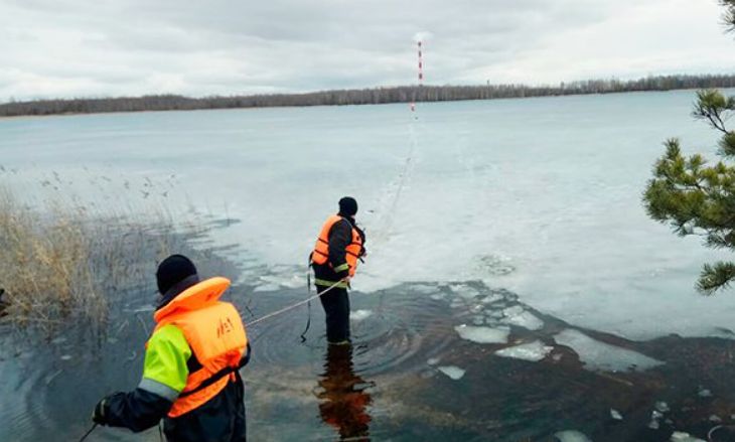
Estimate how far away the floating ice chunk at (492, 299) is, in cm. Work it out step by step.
Opposite edges: (481, 301), (504, 295)
Real span ≈ 26.0 cm
Span in pixels = √((504 - 481)² + (301 - 295)²) = 24 px
Focal length ≈ 630 px
Distance = focal length × real span / span in pixels = 630 × 26.0 / 24 = 682.5 cm
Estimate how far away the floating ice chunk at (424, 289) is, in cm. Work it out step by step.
Opposite edges: (410, 286), (437, 290)
Real span ≈ 31.3 cm
Span in pixels = √((437 - 410)² + (290 - 286)²) = 27 px
Distance = focal length × real span / span in pixels = 630 × 31.3 / 27 = 730.3 cm
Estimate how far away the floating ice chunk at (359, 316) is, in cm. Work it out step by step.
Opposite edges: (350, 318), (372, 312)
Real span ≈ 23.9 cm
Span in pixels = √((372 - 350)² + (318 - 312)²) = 23 px
Distance = focal length × real span / span in pixels = 630 × 23.9 / 23 = 654.7 cm
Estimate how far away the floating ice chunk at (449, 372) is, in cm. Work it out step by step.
Opposite edges: (438, 366), (462, 377)
Real span ≈ 21.8 cm
Span in pixels = √((462 - 438)² + (377 - 366)²) = 26 px
Distance = focal length × real span / span in pixels = 630 × 21.8 / 26 = 528.2 cm
